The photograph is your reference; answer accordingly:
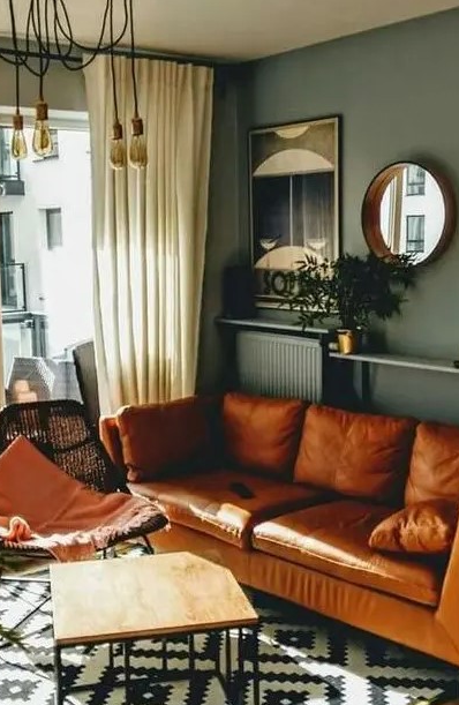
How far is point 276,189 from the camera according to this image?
5.29 m

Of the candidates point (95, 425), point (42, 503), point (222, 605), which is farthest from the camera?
point (95, 425)

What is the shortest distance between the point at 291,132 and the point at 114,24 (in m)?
1.17

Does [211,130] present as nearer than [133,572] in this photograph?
No

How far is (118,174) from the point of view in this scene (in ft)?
16.2

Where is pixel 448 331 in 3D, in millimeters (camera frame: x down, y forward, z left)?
(-94, 4451, -997)

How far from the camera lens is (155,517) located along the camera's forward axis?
13.0 feet

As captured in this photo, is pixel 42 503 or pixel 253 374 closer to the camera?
pixel 42 503

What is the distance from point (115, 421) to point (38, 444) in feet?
1.47

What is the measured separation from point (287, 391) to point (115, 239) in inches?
47.0

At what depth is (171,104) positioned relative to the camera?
5.08 metres

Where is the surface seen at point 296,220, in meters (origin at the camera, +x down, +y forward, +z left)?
(-0.70, 5.17, -0.36)

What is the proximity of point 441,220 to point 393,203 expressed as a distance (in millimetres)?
331

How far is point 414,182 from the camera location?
455cm

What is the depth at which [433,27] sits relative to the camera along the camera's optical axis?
4377 millimetres

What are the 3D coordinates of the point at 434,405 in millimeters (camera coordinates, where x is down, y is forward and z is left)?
(248, 4539, -956)

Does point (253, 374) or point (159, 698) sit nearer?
point (159, 698)

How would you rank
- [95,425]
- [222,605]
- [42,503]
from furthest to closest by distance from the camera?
[95,425] > [42,503] > [222,605]

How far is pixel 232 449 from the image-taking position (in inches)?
194

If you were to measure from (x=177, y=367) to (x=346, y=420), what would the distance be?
112cm

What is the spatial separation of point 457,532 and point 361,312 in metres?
1.61

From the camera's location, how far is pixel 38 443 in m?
4.47

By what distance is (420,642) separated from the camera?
3.47 meters
